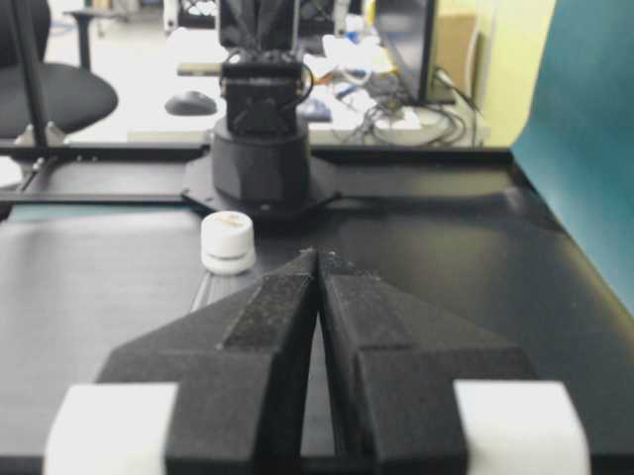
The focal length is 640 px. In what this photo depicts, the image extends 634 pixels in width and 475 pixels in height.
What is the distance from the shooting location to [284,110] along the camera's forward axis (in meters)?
0.651

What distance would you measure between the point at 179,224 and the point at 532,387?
26.20 inches

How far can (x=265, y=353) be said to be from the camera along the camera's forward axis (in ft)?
0.295

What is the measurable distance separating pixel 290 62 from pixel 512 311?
0.318 metres

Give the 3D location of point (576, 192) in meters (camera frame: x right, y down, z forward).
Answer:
(0.294, -0.062, 0.719)

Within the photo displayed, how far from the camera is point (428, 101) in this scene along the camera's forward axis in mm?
1205

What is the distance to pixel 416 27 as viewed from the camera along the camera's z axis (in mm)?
1144

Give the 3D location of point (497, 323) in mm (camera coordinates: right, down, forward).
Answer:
(166, 68, 577)

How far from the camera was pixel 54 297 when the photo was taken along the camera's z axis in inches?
23.18

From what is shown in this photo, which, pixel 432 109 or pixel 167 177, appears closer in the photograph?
pixel 167 177

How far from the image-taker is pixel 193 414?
0.258 feet

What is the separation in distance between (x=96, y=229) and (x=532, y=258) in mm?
469

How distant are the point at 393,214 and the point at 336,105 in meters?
0.484

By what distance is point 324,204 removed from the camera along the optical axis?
733 millimetres

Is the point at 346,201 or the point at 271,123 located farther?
the point at 346,201

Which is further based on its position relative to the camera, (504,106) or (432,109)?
(504,106)

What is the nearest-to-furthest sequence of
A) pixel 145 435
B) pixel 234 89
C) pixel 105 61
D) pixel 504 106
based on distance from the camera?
pixel 145 435, pixel 234 89, pixel 504 106, pixel 105 61

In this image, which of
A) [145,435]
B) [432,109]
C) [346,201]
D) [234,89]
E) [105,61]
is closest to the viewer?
[145,435]

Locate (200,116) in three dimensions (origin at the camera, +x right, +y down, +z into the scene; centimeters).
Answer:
(-19.6, -23.0, 112.5)

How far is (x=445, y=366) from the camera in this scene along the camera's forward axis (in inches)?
3.28

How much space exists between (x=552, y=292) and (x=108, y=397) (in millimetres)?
609

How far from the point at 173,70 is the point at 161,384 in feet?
4.441

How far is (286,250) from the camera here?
2.179ft
